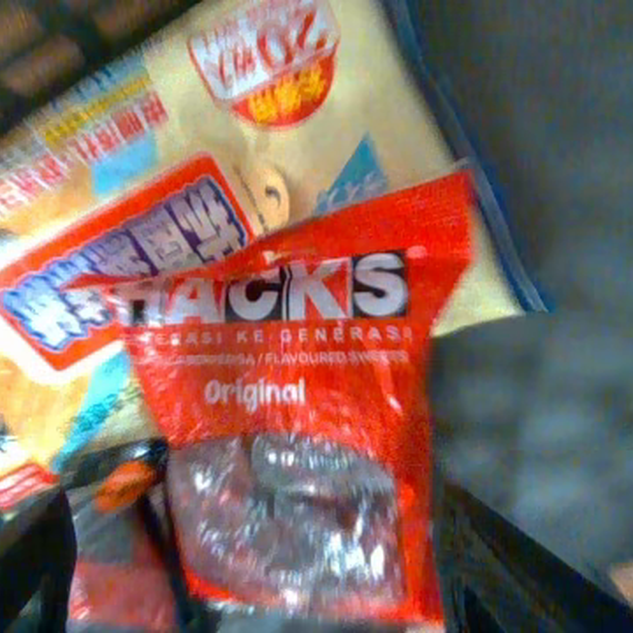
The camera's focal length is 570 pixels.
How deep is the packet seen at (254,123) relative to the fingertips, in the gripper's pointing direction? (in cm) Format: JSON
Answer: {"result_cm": 9.6}
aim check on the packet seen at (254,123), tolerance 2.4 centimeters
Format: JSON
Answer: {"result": false}
